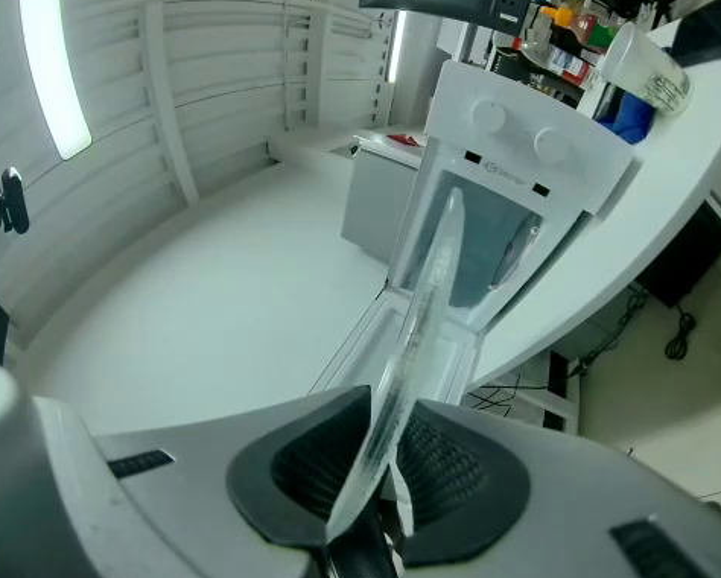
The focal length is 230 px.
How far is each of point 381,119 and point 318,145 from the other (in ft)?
6.800

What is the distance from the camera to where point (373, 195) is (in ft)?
3.522

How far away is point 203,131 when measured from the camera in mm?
1556

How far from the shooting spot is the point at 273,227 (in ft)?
5.084

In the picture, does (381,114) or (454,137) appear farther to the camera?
(381,114)

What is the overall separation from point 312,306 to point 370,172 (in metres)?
0.715

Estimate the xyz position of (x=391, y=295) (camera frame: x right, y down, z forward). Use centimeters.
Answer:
(7.0, 1.6, 51.6)

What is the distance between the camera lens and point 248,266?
1.317 meters

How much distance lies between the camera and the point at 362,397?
10.2 cm

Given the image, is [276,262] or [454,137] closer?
[454,137]

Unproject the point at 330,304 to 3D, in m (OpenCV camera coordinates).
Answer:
(-0.152, 0.082, 1.181)

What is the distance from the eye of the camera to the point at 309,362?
1.001 metres

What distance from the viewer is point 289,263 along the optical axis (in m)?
1.348

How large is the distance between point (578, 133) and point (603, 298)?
0.185 metres

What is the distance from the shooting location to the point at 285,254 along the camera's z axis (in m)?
1.388

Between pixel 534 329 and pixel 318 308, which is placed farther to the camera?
pixel 318 308

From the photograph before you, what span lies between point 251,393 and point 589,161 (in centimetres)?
118.5
